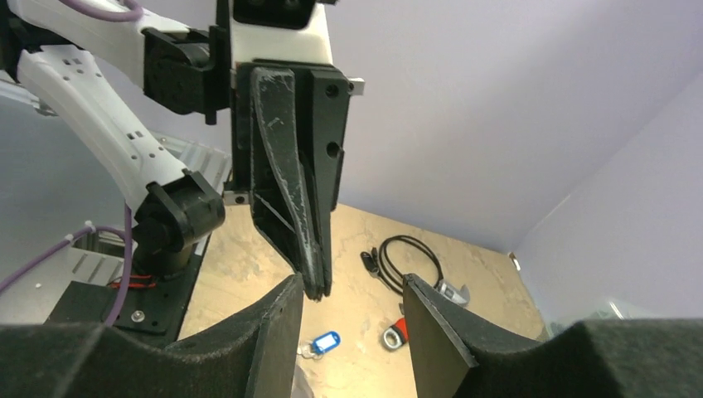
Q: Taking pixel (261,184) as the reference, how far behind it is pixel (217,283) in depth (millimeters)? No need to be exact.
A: 289
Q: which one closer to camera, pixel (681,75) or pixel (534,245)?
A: pixel (681,75)
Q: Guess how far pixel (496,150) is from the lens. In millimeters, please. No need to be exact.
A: 758
